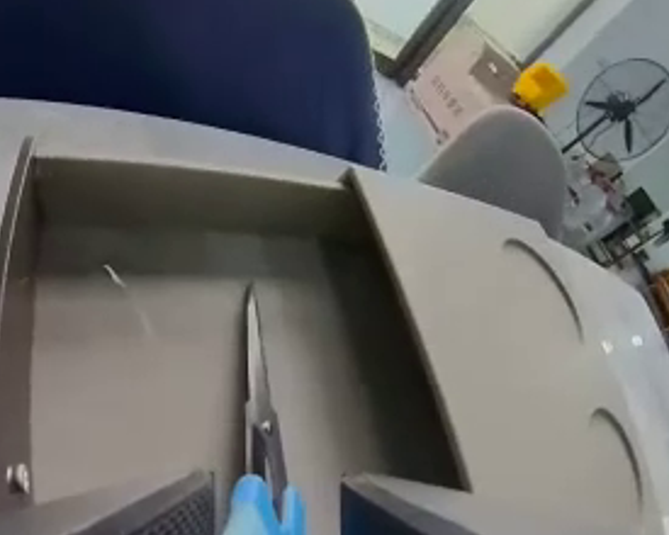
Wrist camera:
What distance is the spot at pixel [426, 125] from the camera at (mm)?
2452 millimetres

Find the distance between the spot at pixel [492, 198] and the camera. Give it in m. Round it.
0.50 metres

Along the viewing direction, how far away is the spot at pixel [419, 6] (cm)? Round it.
220 centimetres

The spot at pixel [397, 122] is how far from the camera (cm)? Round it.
224 centimetres

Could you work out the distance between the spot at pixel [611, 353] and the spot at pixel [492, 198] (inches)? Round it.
10 inches

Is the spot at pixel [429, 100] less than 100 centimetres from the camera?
nope

